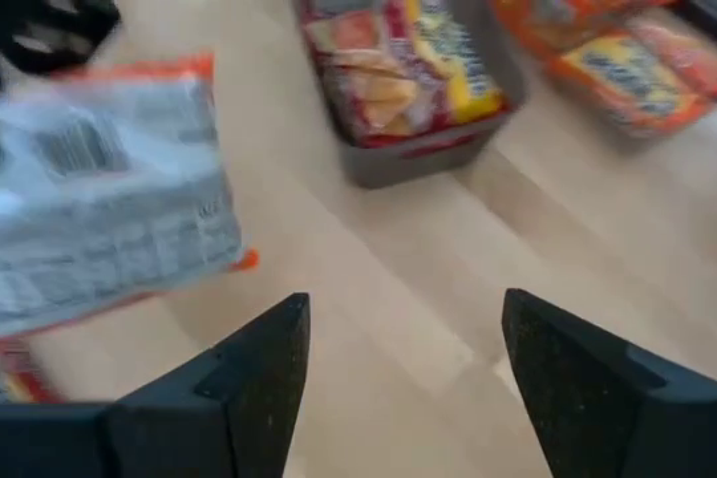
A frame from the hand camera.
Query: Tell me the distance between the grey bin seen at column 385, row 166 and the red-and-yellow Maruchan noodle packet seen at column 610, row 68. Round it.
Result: about 8 inches
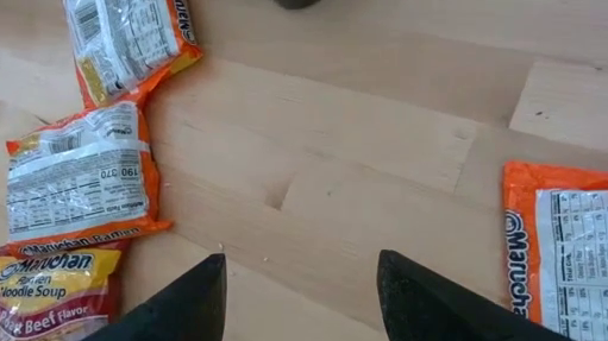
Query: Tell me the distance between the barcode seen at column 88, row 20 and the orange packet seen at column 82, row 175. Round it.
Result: about 5 inches
